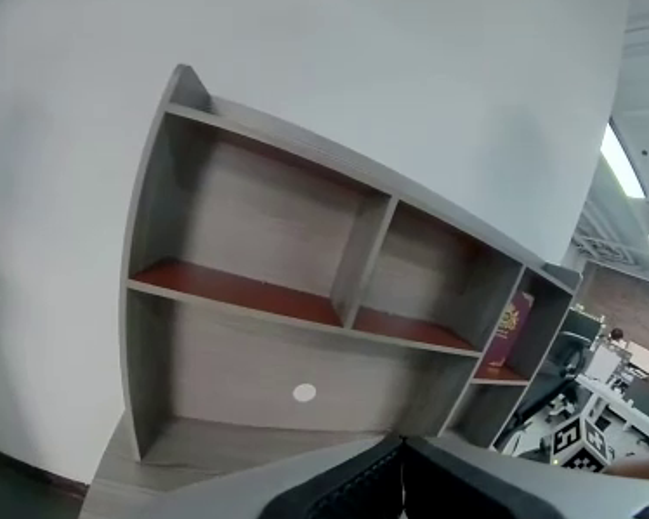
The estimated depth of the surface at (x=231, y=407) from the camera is 52.6cm.
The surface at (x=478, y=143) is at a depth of 48.4cm.
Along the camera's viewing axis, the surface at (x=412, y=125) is 45.9cm out.
